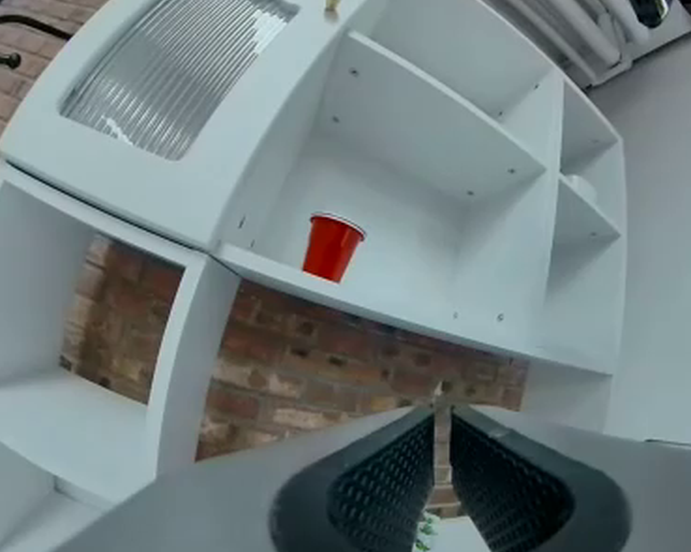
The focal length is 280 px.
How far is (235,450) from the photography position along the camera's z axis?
1.780 ft

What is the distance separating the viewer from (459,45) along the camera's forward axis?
1.666 ft

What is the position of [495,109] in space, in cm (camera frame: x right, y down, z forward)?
(37.6, -46.5, 62.3)

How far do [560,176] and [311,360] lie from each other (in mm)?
608

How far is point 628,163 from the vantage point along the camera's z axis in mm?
676

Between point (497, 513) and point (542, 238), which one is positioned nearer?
point (497, 513)

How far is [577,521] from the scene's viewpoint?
0.031 m

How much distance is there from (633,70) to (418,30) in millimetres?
1234

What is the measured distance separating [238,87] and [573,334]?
0.738 metres

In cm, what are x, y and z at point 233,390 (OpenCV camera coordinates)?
(-22.8, 21.8, 55.5)

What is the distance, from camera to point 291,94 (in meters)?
0.282

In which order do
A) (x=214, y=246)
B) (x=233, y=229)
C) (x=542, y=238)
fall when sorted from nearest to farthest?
(x=214, y=246) → (x=233, y=229) → (x=542, y=238)

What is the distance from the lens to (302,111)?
374mm

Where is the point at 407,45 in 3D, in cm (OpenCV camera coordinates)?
(10.9, -56.4, 57.0)

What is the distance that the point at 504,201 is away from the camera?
477mm

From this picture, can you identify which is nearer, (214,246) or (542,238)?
(214,246)

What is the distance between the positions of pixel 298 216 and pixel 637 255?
1009mm

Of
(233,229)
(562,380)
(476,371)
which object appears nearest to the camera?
(233,229)

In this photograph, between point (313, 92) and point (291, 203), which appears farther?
point (291, 203)

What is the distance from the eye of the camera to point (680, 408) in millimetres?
344

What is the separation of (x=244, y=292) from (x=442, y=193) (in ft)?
1.537

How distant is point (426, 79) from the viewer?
341 mm

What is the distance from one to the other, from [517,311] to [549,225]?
156 millimetres
